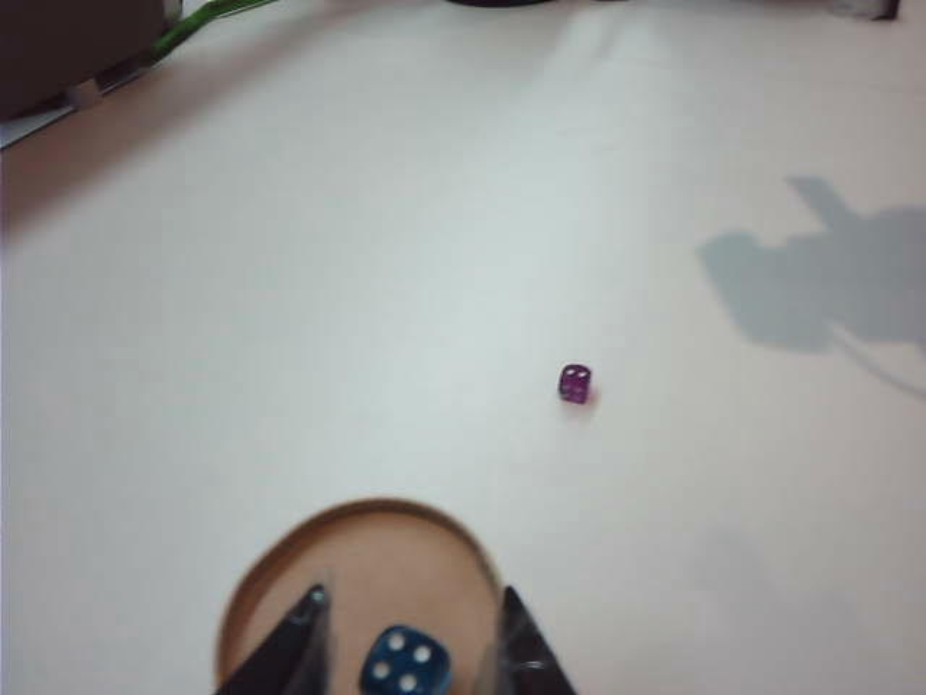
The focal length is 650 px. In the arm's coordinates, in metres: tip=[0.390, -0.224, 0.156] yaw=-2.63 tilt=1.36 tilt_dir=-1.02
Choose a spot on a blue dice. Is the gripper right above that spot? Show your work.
Blue dice: pixel (407, 662)
Spot straight below the gripper: (436, 670)
Offset right in the image ≈ -0.005 m
Offset up in the image ≈ 0.002 m
Image right, in the arm's axes = (cos(yaw), sin(yaw)) = (cos(-2.63), sin(-2.63)) = (-0.872, -0.490)
Image up, in the arm's axes = (-sin(yaw), cos(yaw)) = (0.490, -0.872)
Move = offset right × image right + offset up × image up = -0.005 × (-0.872, -0.490) + 0.002 × (0.490, -0.872) = (0.005, 0.001) m
Goal = tip + move = (0.390, -0.224) + (0.005, 0.001) = (0.395, -0.223) m
Length of the move = √(0.005² + 0.001²) = 0.005 m
Lined up (within 0.02 m)? 0.005 < 0.02, so yes
